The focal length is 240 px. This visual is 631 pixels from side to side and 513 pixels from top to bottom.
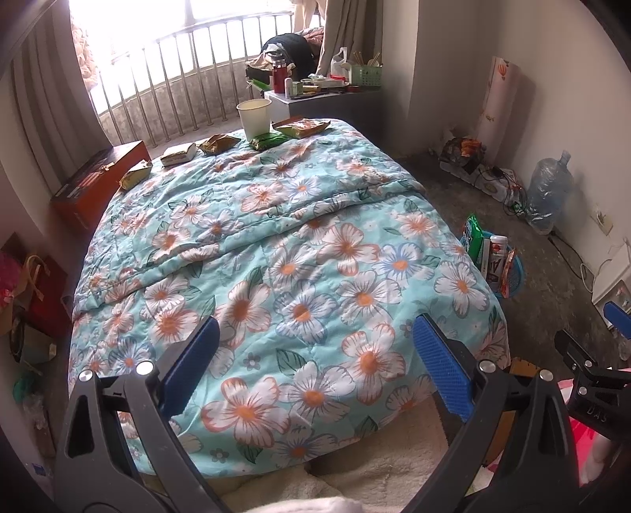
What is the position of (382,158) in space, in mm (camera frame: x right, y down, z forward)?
(121, -171, 416)

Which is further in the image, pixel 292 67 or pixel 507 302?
pixel 292 67

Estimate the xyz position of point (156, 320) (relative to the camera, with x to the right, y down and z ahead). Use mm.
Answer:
(-190, 82, 232)

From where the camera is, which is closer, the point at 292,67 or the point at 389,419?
the point at 389,419

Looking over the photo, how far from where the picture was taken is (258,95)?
198.3cm

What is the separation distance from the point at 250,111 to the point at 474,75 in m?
1.65

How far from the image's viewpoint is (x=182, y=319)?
234mm

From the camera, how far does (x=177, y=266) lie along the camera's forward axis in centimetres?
27.5

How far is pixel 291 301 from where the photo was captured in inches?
10.00

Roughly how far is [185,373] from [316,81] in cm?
135.9

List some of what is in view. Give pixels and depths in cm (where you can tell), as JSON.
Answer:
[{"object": "green wrapper", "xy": [268, 140], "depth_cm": 44.8}, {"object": "floral quilt", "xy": [276, 244], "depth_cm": 30.3}, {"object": "red box", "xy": [98, 178]}, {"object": "white paper cup", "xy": [254, 118], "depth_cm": 43.4}]

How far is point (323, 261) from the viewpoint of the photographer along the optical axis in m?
0.28

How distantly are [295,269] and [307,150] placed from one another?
25.0 cm

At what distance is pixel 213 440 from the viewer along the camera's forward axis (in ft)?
0.51

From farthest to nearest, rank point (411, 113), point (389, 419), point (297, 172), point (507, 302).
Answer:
point (411, 113), point (507, 302), point (297, 172), point (389, 419)

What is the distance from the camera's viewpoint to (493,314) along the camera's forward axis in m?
0.22

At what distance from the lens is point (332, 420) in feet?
0.59

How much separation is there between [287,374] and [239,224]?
202 mm
